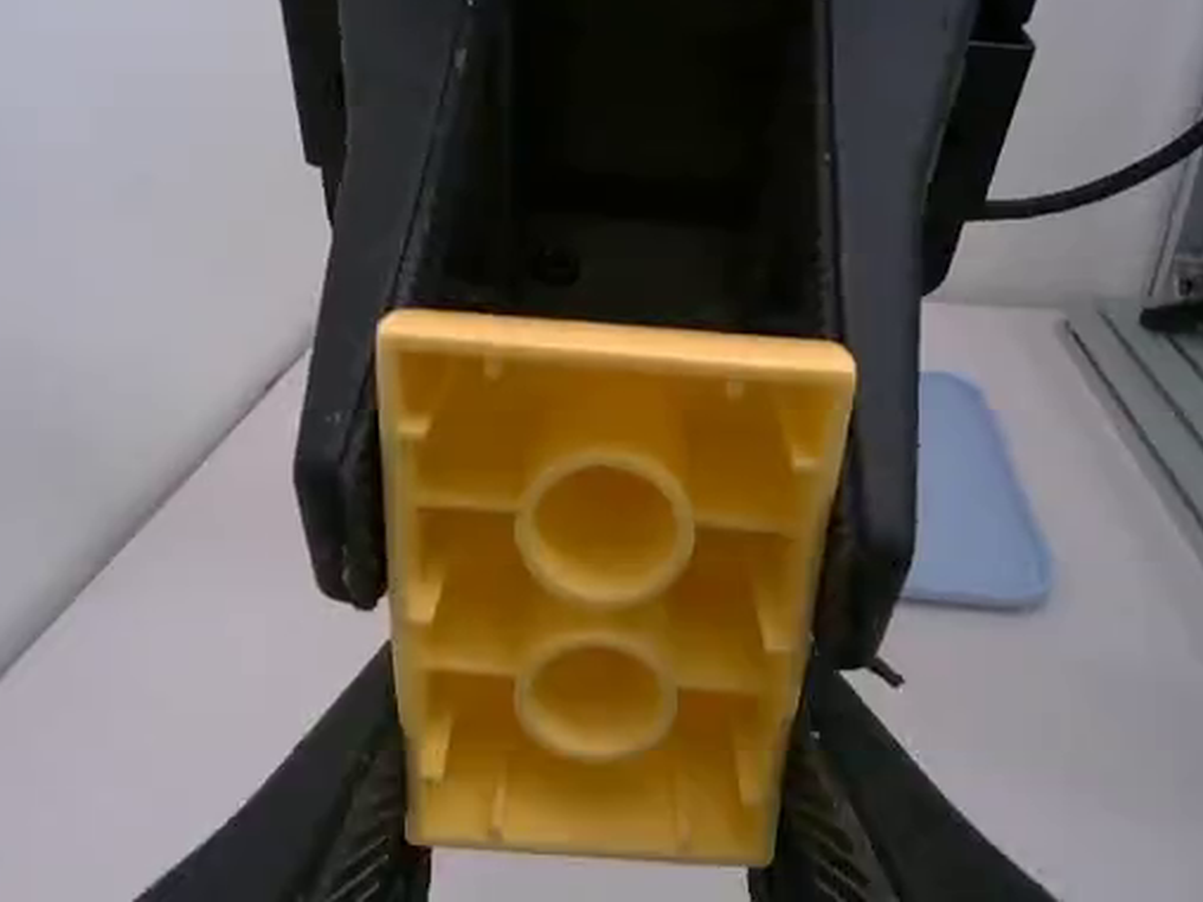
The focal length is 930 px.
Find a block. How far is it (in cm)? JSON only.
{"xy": [605, 595], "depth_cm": 7.1}
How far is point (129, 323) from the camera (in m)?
0.604
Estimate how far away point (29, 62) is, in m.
0.501
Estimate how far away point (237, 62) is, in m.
0.702
